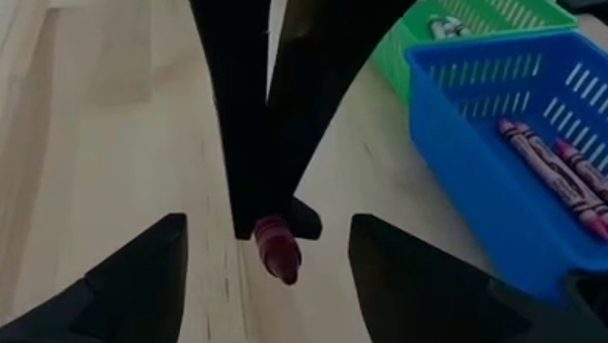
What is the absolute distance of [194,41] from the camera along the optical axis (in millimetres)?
392

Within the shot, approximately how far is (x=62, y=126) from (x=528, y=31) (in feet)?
0.97

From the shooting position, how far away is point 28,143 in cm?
29.4

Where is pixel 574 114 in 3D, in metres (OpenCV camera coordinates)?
(0.159, -0.035, 0.323)

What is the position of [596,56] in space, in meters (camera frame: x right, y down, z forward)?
(0.164, -0.066, 0.307)

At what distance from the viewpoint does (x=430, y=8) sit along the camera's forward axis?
1.448 ft

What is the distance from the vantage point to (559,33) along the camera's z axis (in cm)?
31.8

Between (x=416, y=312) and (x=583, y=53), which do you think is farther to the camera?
(x=583, y=53)

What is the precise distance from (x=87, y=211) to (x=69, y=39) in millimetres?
190

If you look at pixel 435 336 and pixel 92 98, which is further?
pixel 92 98

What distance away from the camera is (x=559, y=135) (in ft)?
1.09

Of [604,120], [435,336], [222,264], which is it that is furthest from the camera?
[604,120]

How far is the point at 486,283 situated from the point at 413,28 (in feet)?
1.23

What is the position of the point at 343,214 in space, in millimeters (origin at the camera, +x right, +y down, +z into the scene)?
(20, 23, 280)

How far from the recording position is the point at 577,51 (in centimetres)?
31.7

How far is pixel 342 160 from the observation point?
0.31 metres

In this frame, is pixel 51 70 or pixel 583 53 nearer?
pixel 583 53

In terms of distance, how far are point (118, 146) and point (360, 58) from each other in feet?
0.74

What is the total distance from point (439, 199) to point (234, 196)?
197 millimetres

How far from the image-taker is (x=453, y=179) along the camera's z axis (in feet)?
0.91

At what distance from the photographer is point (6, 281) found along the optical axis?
227mm

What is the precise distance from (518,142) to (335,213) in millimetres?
125

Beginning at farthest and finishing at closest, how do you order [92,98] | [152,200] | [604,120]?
[92,98], [604,120], [152,200]
